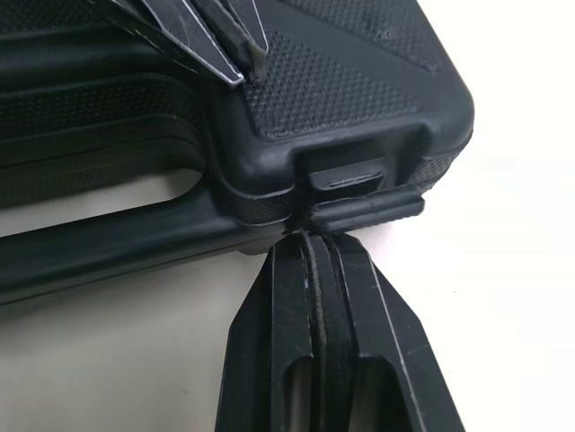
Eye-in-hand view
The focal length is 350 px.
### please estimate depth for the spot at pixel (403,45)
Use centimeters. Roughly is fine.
approximately 9 centimeters

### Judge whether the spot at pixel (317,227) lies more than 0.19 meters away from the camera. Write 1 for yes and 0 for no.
0

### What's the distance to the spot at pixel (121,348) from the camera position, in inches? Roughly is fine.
approximately 4 inches

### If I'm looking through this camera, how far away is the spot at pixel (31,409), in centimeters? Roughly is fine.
approximately 10 centimeters

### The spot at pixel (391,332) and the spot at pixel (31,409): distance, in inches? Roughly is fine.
approximately 4 inches

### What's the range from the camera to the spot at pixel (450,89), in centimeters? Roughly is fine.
approximately 9 centimeters

